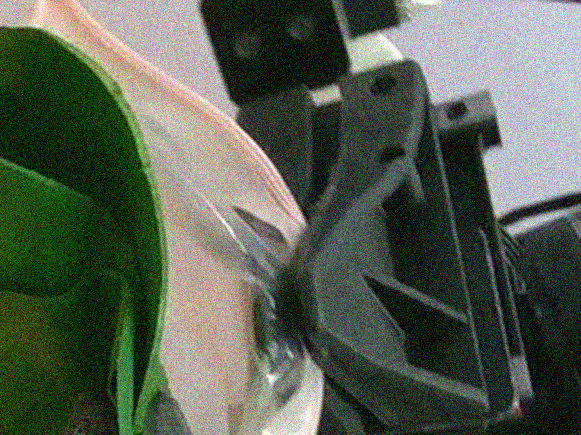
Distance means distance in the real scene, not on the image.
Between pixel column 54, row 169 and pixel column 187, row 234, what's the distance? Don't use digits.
four centimetres
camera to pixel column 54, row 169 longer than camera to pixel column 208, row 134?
nope
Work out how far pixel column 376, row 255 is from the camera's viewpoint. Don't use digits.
twenty-two centimetres
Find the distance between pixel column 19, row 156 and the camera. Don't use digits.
fourteen centimetres
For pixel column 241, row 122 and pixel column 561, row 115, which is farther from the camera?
pixel column 561, row 115
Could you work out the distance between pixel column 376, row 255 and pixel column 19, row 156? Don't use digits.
ten centimetres
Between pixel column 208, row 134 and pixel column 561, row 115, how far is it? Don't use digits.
fifty-three centimetres
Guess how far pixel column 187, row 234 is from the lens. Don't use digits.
seventeen centimetres
